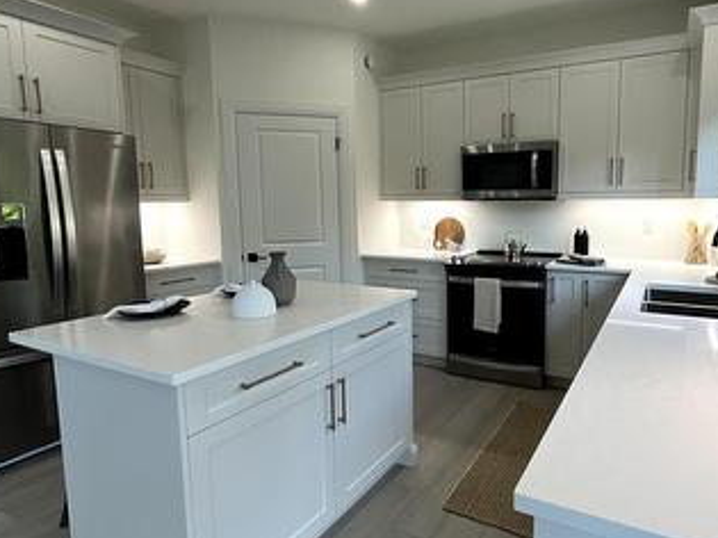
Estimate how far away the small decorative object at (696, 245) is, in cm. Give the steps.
Endpoints: (696, 220), (693, 264)
Physical size ≈ 30.3 cm
Size in the image = √((696 - 693)² + (264 - 220)²) = 44 px
Focal length ≈ 470 px
Depth = focal length × physical size / size in the image = 470 × 30.3 / 44 = 323.7 cm
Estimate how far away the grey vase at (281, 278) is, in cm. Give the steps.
Endpoints: (269, 252), (290, 305)
Physical size ≈ 23.9 cm
Size in the image = √((290 - 269)² + (305 - 252)²) = 57 px
Depth = focal length × physical size / size in the image = 470 × 23.9 / 57 = 197.1 cm
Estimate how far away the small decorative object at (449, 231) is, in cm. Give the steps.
Endpoints: (449, 216), (449, 251)
Physical size ≈ 30.5 cm
Size in the image = 251 - 216 = 35 px
Depth = focal length × physical size / size in the image = 470 × 30.5 / 35 = 409.6 cm
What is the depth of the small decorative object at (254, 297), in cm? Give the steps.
Endpoints: (231, 300), (276, 300)
Physical size ≈ 16.8 cm
Size in the image = 276 - 231 = 45 px
Depth = focal length × physical size / size in the image = 470 × 16.8 / 45 = 175.5 cm
